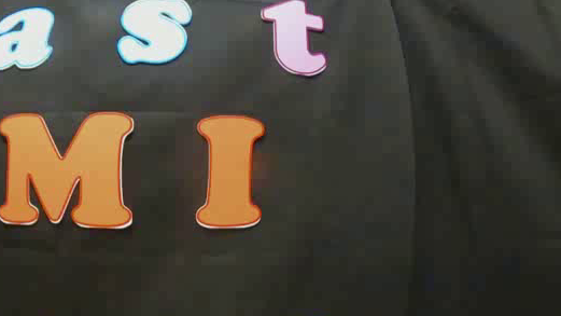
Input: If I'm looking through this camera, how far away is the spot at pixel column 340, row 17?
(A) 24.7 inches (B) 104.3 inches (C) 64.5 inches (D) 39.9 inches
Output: D
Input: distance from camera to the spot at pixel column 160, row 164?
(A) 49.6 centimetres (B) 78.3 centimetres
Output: B
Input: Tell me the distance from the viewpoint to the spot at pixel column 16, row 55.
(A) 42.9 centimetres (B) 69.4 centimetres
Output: B
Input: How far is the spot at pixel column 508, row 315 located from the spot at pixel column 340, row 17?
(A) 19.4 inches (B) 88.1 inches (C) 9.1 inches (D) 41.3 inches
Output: D
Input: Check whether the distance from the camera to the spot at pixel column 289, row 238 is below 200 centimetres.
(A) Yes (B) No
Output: A
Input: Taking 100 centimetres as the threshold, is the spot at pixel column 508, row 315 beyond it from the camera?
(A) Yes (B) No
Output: B
